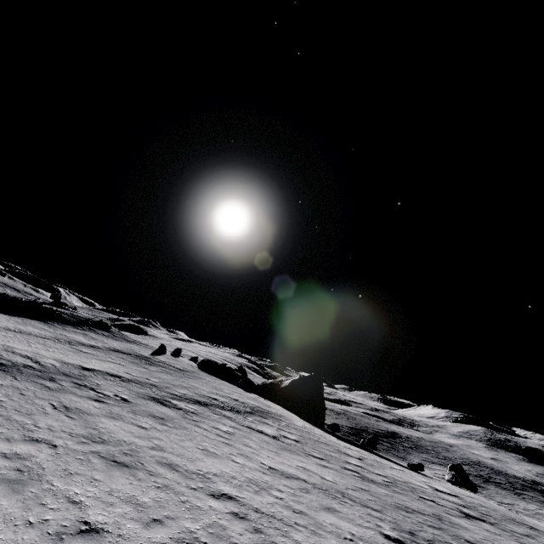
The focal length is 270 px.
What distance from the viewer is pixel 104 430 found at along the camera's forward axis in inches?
391

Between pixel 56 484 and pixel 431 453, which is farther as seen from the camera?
pixel 431 453

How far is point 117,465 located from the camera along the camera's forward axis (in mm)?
7906

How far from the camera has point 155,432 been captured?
1144cm

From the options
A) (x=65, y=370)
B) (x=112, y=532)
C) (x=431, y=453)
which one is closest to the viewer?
(x=112, y=532)

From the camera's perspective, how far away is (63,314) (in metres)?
42.3

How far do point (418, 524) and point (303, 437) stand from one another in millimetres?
9554

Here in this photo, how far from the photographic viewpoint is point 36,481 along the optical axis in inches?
241

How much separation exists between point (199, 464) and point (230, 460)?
1.78 metres

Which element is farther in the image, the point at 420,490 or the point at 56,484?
the point at 420,490

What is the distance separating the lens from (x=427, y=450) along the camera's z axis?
62.6m

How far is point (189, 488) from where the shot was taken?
7.94 m

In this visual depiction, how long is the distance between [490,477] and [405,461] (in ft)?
60.4

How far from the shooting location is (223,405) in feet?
70.5

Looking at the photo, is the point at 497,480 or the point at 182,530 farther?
the point at 497,480

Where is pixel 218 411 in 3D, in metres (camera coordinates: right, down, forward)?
(-3.73, 9.65, 18.78)

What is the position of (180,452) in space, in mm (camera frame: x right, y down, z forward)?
(-3433, 6786, 10219)

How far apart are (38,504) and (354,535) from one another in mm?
8509

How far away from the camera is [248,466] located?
1104cm

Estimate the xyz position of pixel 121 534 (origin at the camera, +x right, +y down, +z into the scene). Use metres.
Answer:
(-3.00, 5.24, 5.44)

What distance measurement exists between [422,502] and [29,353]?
2460 centimetres

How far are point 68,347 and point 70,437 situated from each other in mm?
20570

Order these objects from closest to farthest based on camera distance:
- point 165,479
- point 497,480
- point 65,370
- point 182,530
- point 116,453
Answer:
point 182,530
point 165,479
point 116,453
point 65,370
point 497,480
